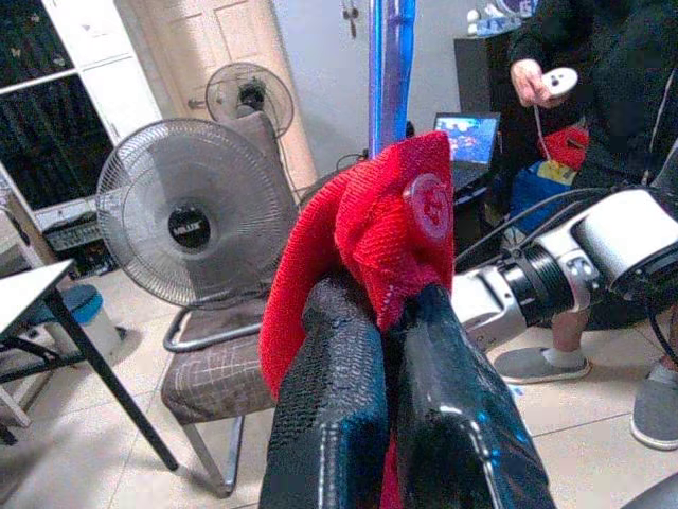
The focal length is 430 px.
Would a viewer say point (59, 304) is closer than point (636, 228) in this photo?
No

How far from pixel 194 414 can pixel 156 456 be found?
17.14 inches

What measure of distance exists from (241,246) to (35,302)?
0.434m

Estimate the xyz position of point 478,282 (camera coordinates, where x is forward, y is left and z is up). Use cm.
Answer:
(33.1, -10.5, -2.0)

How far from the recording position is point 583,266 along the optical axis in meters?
0.311

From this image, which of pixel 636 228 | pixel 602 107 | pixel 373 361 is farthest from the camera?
pixel 602 107

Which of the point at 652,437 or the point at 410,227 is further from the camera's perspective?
the point at 652,437

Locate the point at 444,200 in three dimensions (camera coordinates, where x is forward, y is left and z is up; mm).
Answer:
(77, -18, 10)

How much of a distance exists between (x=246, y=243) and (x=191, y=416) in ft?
1.393

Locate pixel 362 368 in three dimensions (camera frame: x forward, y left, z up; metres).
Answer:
(0.061, -0.003, -0.016)

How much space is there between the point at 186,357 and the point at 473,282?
2.909ft

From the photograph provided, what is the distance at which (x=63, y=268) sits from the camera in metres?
0.990

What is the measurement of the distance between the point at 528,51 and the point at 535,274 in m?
0.780

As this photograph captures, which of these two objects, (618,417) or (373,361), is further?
(618,417)

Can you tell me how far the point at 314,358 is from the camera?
0.212 feet

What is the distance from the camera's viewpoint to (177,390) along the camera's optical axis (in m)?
0.976

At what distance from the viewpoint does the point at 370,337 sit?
67 mm

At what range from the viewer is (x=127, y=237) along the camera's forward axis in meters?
1.009

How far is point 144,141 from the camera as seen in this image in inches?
35.70

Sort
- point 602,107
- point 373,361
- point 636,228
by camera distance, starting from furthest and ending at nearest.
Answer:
point 602,107, point 636,228, point 373,361

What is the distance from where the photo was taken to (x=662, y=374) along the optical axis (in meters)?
1.109

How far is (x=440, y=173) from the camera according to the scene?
77mm
